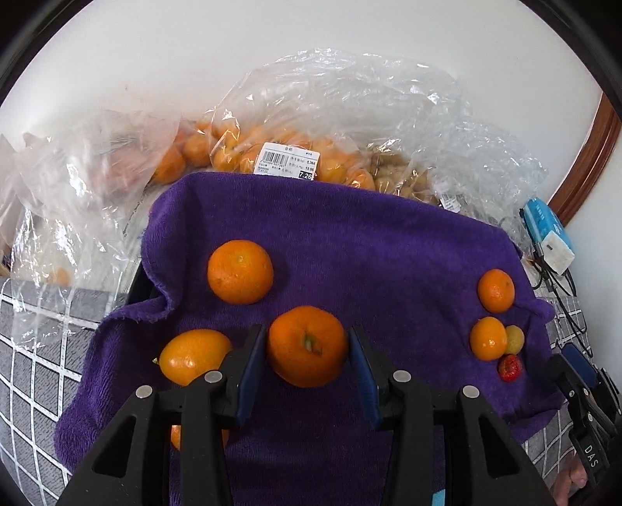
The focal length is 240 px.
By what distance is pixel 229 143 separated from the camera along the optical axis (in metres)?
0.205

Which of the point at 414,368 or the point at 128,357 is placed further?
the point at 414,368

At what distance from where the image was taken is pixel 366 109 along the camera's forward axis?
8.53 inches

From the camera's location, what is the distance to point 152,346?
0.340 feet

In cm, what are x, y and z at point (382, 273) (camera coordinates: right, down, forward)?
(5.8, 0.3, 17.7)

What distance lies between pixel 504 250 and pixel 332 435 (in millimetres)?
248

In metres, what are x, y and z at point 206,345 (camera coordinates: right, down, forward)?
(-0.047, 0.035, 0.101)

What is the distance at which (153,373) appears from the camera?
100 mm

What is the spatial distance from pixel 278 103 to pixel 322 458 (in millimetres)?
292

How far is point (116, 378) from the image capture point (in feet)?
0.256

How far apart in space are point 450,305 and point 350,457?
0.456 ft

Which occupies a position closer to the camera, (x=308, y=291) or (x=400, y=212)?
(x=308, y=291)

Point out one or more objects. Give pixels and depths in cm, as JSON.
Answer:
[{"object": "big orange", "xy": [307, 346], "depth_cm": 10.1}, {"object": "yellow-orange fruit", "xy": [194, 356], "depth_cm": 9.6}, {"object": "purple towel", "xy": [369, 253], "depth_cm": 18.6}]

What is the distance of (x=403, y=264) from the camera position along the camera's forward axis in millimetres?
186

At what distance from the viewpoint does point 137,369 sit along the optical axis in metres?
0.091

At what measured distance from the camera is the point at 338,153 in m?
0.216

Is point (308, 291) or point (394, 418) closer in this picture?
point (394, 418)

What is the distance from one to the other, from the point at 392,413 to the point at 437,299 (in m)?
0.137
